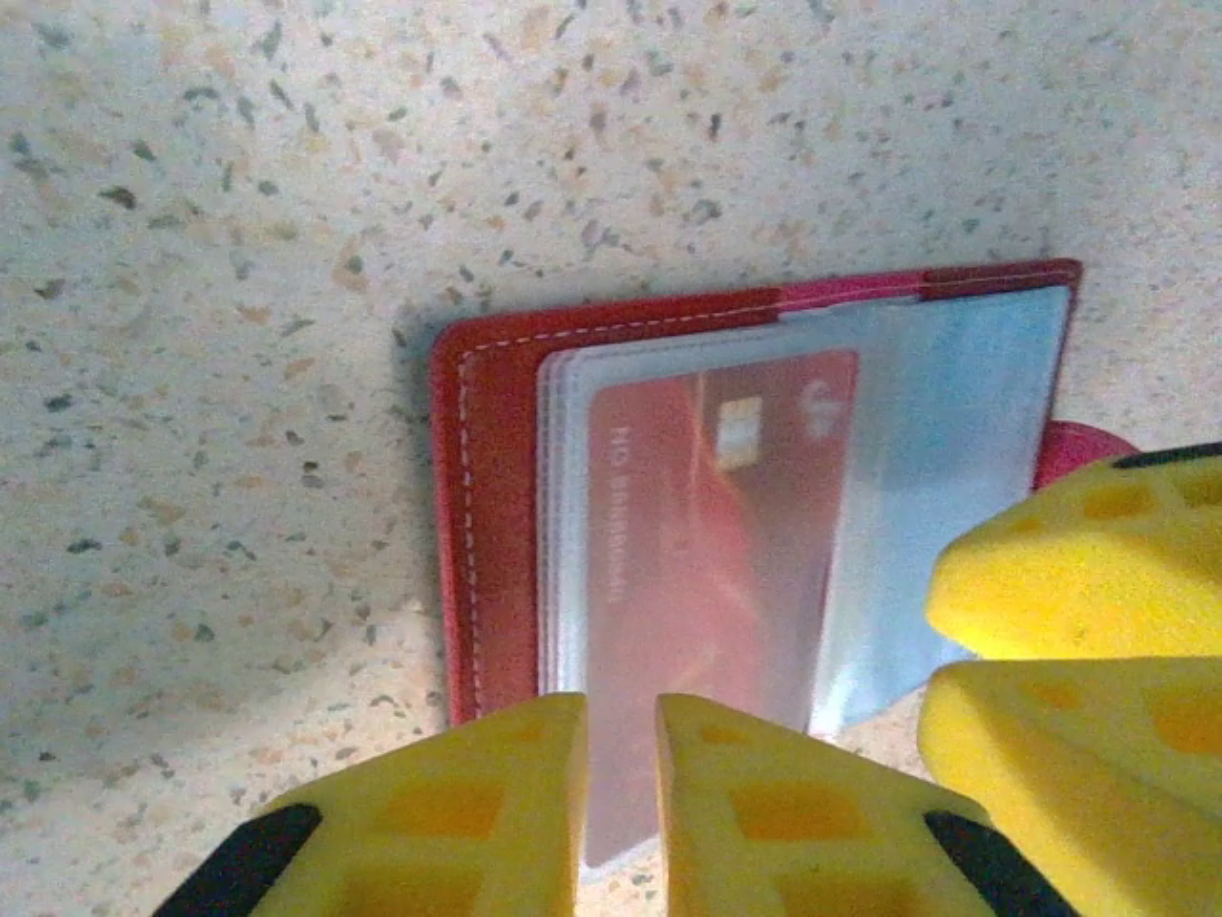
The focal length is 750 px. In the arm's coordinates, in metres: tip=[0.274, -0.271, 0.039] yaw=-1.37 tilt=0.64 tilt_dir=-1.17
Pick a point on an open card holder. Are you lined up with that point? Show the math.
Open card holder: at (501, 507)
Where the gripper would land if it went straight down: (541, 655)
Gap right in the image ≈ -0.004 m
Gap up in the image ≈ 0.024 m
Image right, in the arm's axes = (cos(yaw), sin(yaw)) = (cos(-1.37), sin(-1.37)) = (0.199, -0.980)
Image up, in the arm's axes = (-sin(yaw), cos(yaw)) = (0.980, 0.199)
Move = gap right * image right + gap up * image up = -0.004 * (0.199, -0.980) + 0.024 * (0.980, 0.199) = (0.023, 0.009) m
Goal = tip + move = (0.274, -0.271) + (0.023, 0.009) = (0.297, -0.262) m
Length of the move = sqrt(0.023^2 + 0.009^2) = 0.025 m
Lined up (within 0.02 m)? 0.025 >= 0.02, so no
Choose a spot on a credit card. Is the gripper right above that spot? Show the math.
Credit card: at (707, 574)
Where the gripper would land if it went straight down: (541, 655)
Gap right in the image ≈ 0.030 m
Gap up in the image ≈ 0.005 m
Image right, in the arm's axes = (cos(yaw), sin(yaw)) = (cos(-1.37), sin(-1.37)) = (0.199, -0.980)
Image up, in the arm's axes = (-sin(yaw), cos(yaw)) = (0.980, 0.199)
Move = gap right * image right + gap up * image up = 0.030 * (0.199, -0.980) + 0.005 * (0.980, 0.199) = (0.011, -0.028) m
Goal = tip + move = (0.274, -0.271) + (0.011, -0.028) = (0.285, -0.299) m
Length of the move = sqrt(0.011^2 + (-0.028)^2) = 0.030 m
Lined up (within 0.02 m)? 0.030 >= 0.02, so no
